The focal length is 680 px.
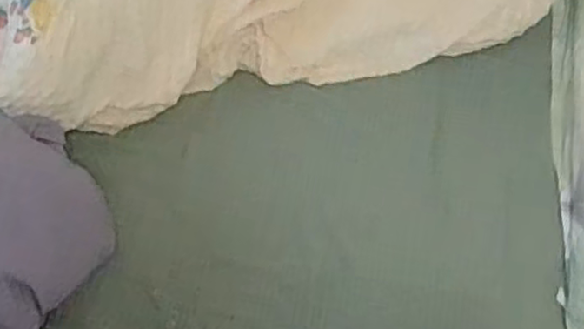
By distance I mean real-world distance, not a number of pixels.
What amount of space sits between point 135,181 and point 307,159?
261mm

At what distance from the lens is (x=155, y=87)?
1061mm

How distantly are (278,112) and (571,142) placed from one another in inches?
18.15

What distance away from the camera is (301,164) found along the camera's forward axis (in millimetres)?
1056

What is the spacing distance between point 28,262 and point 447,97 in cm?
66.7

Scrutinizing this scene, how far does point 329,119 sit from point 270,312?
12.24 inches

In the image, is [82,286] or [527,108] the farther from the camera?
[527,108]

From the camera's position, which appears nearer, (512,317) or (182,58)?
(512,317)

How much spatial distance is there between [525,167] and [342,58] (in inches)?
13.39

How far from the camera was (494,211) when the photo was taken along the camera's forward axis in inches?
39.43

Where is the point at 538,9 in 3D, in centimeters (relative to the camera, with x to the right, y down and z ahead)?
(40.1, -25.2, 106.1)

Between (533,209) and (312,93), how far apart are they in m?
0.389

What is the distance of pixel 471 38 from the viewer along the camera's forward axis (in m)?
1.083

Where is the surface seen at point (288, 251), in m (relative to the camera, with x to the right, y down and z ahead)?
(-0.003, 0.124, 1.012)

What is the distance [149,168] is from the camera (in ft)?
3.422

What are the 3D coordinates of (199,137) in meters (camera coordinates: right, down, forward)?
(-0.143, -0.043, 1.069)

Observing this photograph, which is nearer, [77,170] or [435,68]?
[77,170]

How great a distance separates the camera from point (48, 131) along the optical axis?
107.3 centimetres

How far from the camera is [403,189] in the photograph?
1039 mm

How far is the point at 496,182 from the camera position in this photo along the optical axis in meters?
1.018

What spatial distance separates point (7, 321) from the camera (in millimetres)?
878
